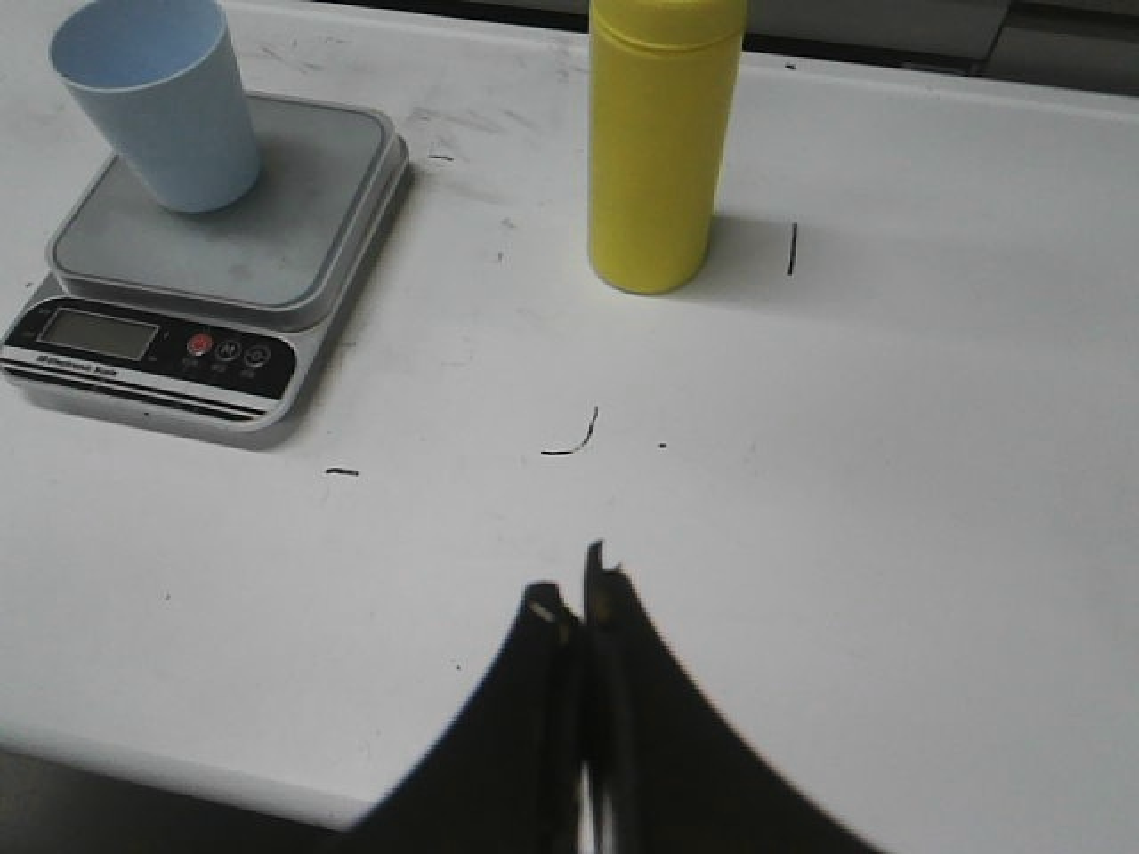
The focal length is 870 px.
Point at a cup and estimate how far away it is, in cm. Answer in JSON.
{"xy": [148, 66], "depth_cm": 41.5}
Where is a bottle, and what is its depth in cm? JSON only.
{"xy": [662, 54], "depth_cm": 33.6}
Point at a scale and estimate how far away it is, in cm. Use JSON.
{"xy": [191, 324], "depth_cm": 42.2}
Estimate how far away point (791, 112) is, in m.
0.537
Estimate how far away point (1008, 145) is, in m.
0.519
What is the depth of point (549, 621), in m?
0.098
